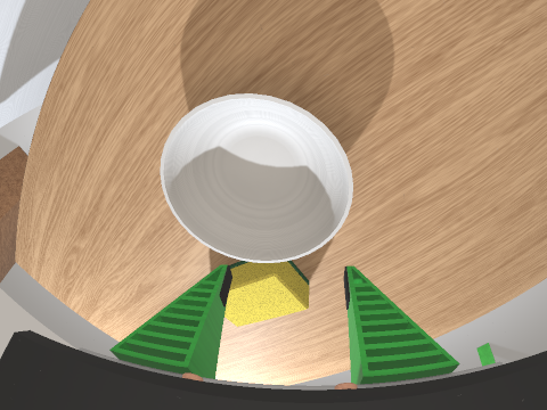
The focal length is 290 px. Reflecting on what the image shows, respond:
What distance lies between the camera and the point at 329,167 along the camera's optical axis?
0.670ft

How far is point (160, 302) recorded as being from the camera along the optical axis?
37.9 cm

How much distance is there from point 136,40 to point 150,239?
20.6 centimetres

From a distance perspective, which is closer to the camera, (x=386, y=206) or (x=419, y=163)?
(x=419, y=163)

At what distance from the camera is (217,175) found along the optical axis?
23.8 centimetres

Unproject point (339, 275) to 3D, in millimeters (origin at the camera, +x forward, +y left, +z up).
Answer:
(297, -70, -76)

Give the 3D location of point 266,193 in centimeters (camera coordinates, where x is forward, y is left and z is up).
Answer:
(24.2, 0.6, 1.0)

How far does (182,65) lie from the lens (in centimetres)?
19.1

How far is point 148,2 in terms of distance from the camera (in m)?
0.163

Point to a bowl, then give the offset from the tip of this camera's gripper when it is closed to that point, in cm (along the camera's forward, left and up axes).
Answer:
[256, 178], offset (13.0, 1.8, 4.7)

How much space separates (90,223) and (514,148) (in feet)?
1.497

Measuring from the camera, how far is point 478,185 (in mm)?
212

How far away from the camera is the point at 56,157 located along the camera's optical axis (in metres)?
0.255

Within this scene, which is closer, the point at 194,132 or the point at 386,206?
the point at 194,132

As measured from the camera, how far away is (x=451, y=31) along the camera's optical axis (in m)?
0.147

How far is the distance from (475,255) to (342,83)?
0.238 m

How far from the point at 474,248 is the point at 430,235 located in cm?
6.6

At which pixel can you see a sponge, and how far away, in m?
(266,292), 0.268 m
